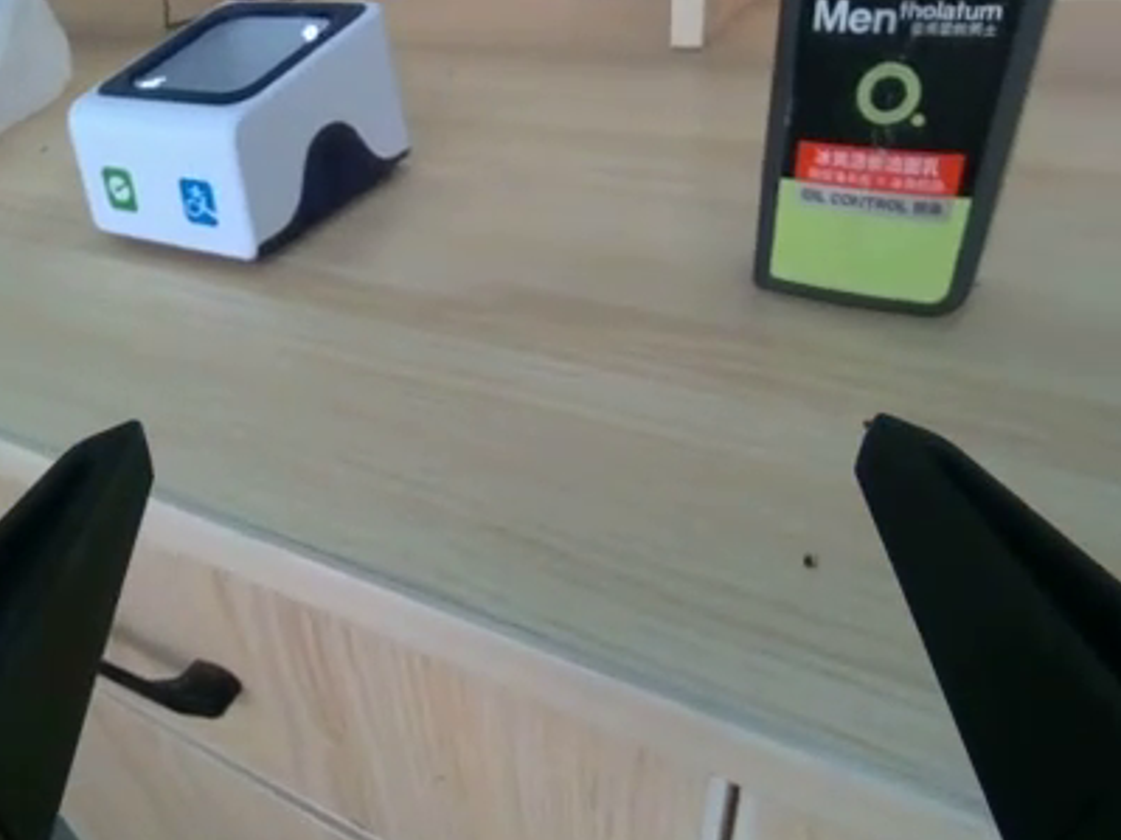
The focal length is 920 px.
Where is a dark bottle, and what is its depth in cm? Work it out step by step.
Pixel: (900, 136)
Opposite edges: (770, 126), (1010, 151)
Size in the image = √((1010 - 770)² + (151 - 126)²) = 241 px
Physical size ≈ 6.0 cm
Distance from the camera = focal length · physical size / size in the image = 920 · 6.0 / 241 = 22.9 cm
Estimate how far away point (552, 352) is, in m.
0.269
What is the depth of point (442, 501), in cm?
22.5
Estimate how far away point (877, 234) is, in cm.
25.4
